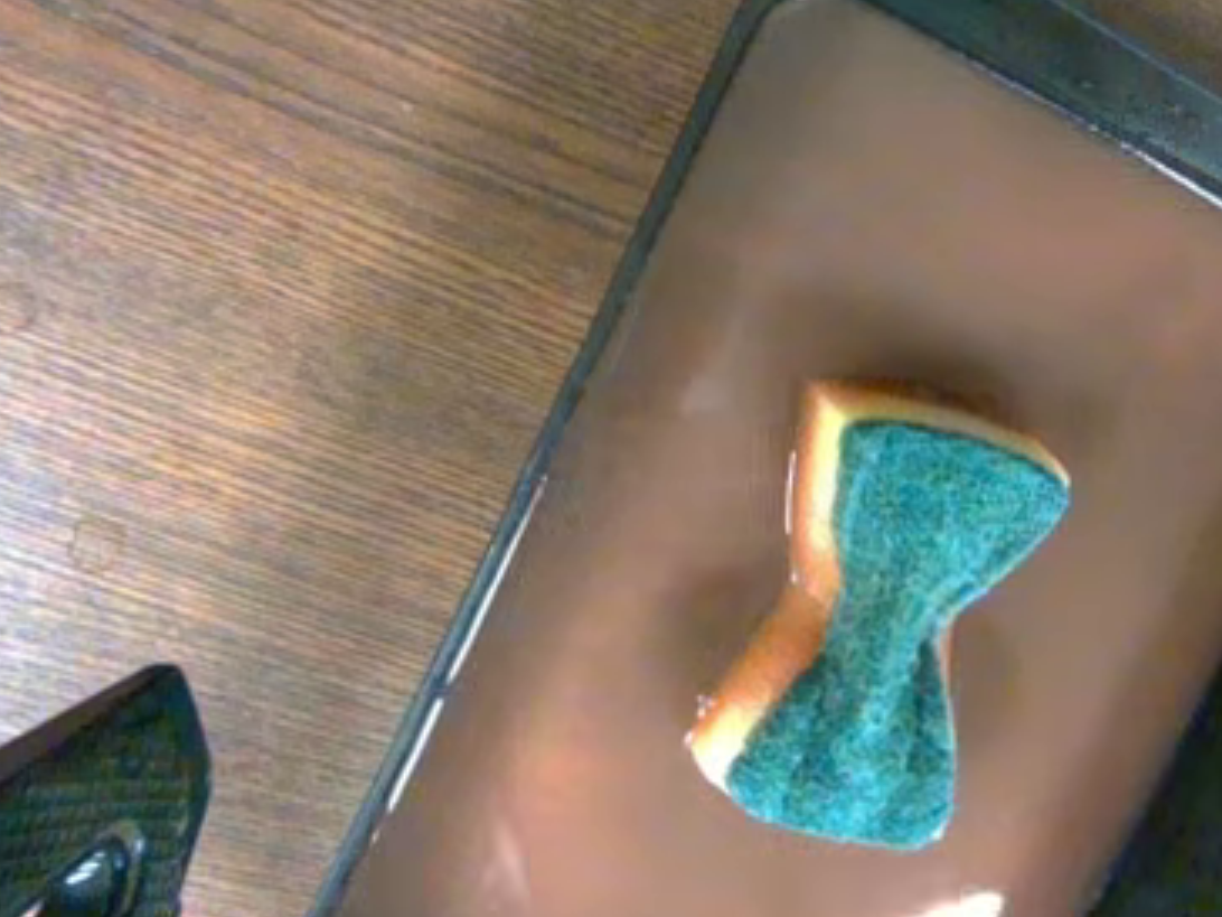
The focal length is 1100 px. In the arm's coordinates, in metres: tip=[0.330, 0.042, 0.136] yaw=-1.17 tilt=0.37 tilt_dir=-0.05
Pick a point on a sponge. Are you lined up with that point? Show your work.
Sponge: pixel (928, 488)
Where the gripper would land: (638, 409)
Error right in the picture ~ 0.057 m
Error up in the picture ~ -0.013 m
Picture right, in the arm's axes = (cos(yaw), sin(yaw)) = (cos(-1.17), sin(-1.17)) = (0.390, -0.921)
Picture up, in the arm's axes = (-sin(yaw), cos(yaw)) = (0.921, 0.390)
Move = error right * picture right + error up * picture up = 0.057 * (0.390, -0.921) + (-0.013) * (0.921, 0.390) = (0.010, -0.058) m
Target = tip + move = (0.330, 0.042) + (0.010, -0.058) = (0.340, -0.016) m
Length of the move = sqrt(0.010**2 + (-0.058)**2) = 0.059 m
Lined up (within 0.02 m)? 0.059 >= 0.02, so no
